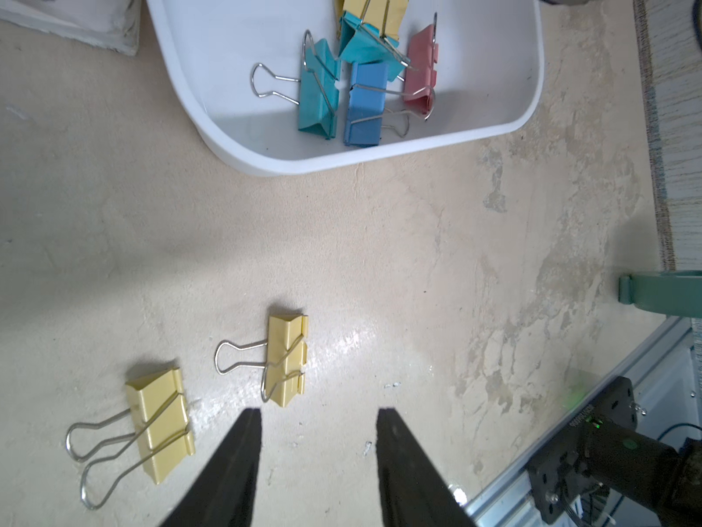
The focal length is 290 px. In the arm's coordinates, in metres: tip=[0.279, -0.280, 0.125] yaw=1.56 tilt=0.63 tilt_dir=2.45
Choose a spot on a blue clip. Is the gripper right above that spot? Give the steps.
Blue clip: at (322, 66)
Where the gripper would land: (251, 340)
Offset right in the picture ~ 0.042 m
Offset up in the picture ~ 0.167 m
Picture right, in the arm's axes = (cos(yaw), sin(yaw)) = (cos(1.56), sin(1.56)) = (0.011, 1.000)
Picture up, in the arm's axes = (-sin(yaw), cos(yaw)) = (-1.000, 0.011)
Move = offset right * picture right + offset up * picture up = 0.042 * (0.011, 1.000) + 0.167 * (-1.000, 0.011) = (-0.167, 0.044) m
Goal = tip + move = (0.279, -0.280) + (-0.167, 0.044) = (0.112, -0.236) m
Length of the move = sqrt((-0.167)**2 + 0.044**2) = 0.173 m
Lined up (within 0.02 m)? 0.173 >= 0.02, so no
